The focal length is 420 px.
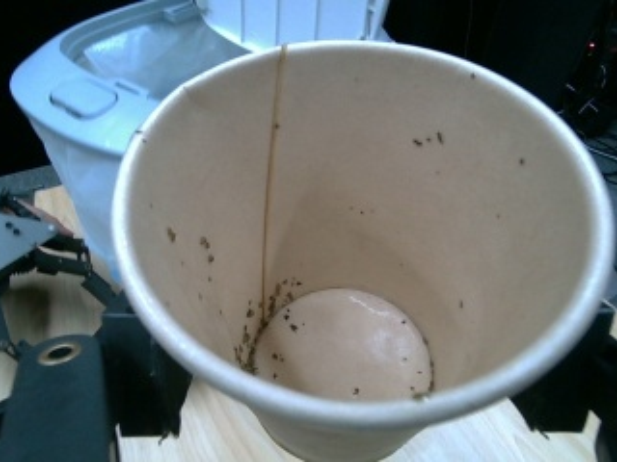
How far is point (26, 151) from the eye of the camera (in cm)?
141.3

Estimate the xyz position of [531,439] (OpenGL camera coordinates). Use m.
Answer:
(0.173, -0.162, -0.327)

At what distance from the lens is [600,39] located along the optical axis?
5.080 ft

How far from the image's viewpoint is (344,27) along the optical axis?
0.844 ft

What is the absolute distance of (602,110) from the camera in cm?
173.1

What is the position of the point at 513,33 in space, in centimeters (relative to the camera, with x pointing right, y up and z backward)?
(71.5, 69.0, -146.8)

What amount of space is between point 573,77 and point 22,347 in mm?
1891

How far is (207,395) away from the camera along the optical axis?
0.348m

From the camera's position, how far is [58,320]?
0.395 meters

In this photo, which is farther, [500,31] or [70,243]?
[500,31]

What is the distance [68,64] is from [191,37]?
0.404 ft

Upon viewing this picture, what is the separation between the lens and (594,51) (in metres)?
1.570

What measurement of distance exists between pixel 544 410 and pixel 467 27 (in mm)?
1775

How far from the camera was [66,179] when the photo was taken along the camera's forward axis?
22.3 centimetres

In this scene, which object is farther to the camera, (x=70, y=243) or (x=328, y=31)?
(x=70, y=243)

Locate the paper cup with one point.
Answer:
(363, 260)

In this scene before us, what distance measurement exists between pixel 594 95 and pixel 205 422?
1.929 meters

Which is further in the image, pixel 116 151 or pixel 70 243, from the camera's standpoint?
pixel 70 243
